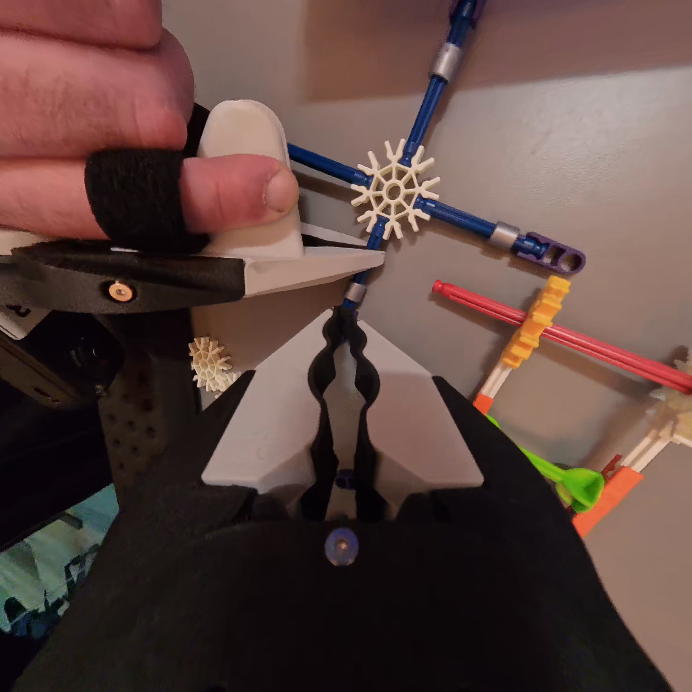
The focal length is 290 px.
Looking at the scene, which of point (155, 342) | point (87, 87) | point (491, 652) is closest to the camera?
point (491, 652)

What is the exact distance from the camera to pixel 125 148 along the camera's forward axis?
3.00 inches

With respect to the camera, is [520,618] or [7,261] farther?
[7,261]

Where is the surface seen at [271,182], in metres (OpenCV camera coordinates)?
(-0.024, -0.052, 0.092)

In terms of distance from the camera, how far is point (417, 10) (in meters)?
0.118

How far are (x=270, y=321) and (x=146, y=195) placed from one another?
10.3 centimetres

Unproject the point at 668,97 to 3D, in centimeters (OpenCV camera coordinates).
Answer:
(10.8, -8.3, 9.7)

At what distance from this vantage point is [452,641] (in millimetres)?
40

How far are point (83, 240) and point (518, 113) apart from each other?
0.530 feet

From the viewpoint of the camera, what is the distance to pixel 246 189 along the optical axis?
0.088 m

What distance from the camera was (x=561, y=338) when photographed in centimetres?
10.9

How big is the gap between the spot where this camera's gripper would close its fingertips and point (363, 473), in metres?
0.092

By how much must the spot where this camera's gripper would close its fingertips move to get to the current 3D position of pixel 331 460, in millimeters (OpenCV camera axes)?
(-9, 86, 27)

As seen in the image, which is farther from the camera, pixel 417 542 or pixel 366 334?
pixel 366 334

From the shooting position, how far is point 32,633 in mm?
1947

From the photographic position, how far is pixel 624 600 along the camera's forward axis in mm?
135

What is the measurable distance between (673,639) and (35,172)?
292 millimetres

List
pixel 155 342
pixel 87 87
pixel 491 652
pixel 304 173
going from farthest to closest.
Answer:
pixel 155 342
pixel 304 173
pixel 87 87
pixel 491 652

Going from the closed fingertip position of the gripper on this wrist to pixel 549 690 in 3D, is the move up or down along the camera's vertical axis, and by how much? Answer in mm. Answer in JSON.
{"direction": "down", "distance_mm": 58}

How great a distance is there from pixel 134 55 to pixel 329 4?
0.355 feet

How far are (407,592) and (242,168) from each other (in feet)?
0.356

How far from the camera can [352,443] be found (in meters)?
0.173

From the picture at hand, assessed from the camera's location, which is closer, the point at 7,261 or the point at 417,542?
the point at 417,542

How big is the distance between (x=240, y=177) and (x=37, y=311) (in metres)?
0.120

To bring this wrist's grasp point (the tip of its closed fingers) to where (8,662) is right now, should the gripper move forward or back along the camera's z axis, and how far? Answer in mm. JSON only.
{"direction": "forward", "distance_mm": 81}

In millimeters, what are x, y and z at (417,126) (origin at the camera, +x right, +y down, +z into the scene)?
(29, -91, 120)

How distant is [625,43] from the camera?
0.098 metres
